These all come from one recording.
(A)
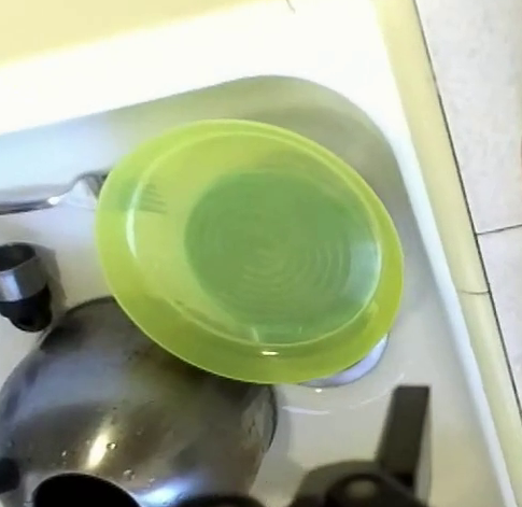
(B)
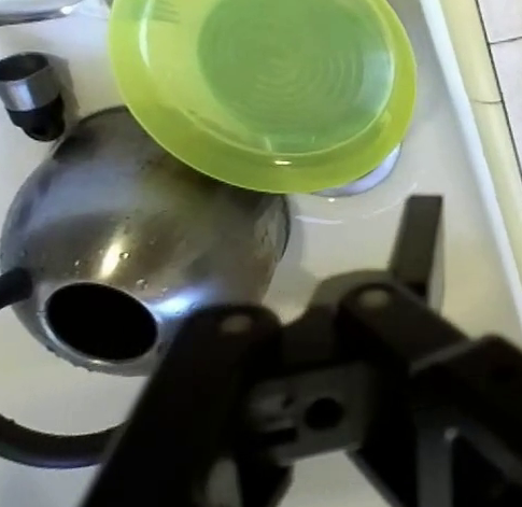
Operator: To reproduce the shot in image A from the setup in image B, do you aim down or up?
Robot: up
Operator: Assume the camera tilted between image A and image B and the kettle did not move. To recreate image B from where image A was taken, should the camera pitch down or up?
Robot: down
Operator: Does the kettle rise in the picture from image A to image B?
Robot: yes
